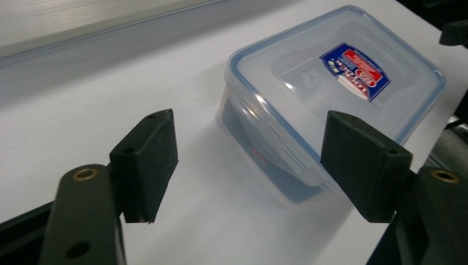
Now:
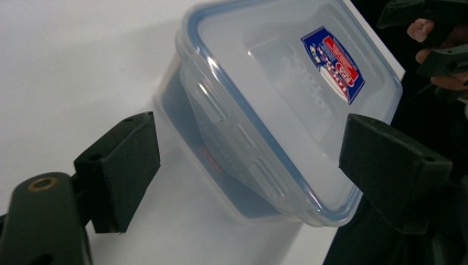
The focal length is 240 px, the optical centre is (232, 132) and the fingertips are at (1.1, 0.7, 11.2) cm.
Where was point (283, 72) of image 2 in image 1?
[302, 84]
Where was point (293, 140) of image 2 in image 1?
[314, 132]
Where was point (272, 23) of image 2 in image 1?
[295, 51]
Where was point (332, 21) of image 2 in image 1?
[355, 36]
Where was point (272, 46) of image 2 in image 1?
[293, 68]
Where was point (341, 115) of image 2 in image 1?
[360, 111]
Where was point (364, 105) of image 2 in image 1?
[389, 100]
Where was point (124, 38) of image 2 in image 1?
[194, 79]
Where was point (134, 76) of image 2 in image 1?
[202, 103]
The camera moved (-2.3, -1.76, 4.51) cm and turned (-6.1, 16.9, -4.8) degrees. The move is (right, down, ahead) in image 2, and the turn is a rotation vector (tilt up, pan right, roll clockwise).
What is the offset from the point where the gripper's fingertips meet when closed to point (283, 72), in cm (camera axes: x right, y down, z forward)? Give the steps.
Match in image 1: (302, 84)
Lens distortion: small
With the camera's turn undone = (302, 84) rotated by (6.1, -16.9, 4.8) degrees = (235, 62)
Parallax in x = 235 - 283 = -48 px
Pixels from centre = 235 - 232 = 3 px
Depth = (focal length * move right - pixels from centre * move ahead) / parallax = (240 * (-2.3) - 3 * 4.51) / (-48) = (-552 - 13.53) / (-48) = -565.53 / (-48) = 11.8 cm
Right of the camera = (x - centre x) * depth / focal length = (283 - 232) * 11.8 / 240 = 2.5 cm
Down from the camera = (y - centre y) * depth / focal length = (72 - 132) * 11.8 / 240 = -3.0 cm
From the fingertips = (right, down, depth) - fingertips = (2.5, -3.0, 11.8) - (1.1, 0.7, 11.2) = (1.4, -3.7, 0.6) cm
Is that point where the fingertips would close? no
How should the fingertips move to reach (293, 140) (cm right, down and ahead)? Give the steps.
Match in image 1: (314, 132)
Lens distortion: small
With the camera's turn undone = (314, 132) rotated by (6.1, -16.9, 4.8) degrees = (241, 111)
Parallax in x = 241 - 293 = -52 px
Pixels from centre = 241 - 232 = 9 px
Depth = (focal length * move right - pixels from centre * move ahead) / parallax = (240 * (-2.3) - 9 * 4.51) / (-52) = (-552 - 40.59) / (-52) = -592.59 / (-52) = 11.4 cm
Right of the camera = (x - centre x) * depth / focal length = (293 - 232) * 11.4 / 240 = 2.9 cm
Down from the camera = (y - centre y) * depth / focal length = (140 - 132) * 11.4 / 240 = 0.4 cm
From the fingertips = (right, down, depth) - fingertips = (2.9, 0.4, 11.4) - (1.1, 0.7, 11.2) = (1.8, -0.3, 0.2) cm
Is that point where the fingertips would close? yes
